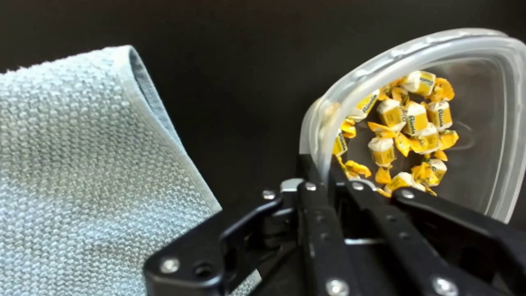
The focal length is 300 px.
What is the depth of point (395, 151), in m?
0.21
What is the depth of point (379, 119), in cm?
20.7
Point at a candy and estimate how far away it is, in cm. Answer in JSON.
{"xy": [415, 119], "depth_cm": 20.1}
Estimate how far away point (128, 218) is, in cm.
19.0
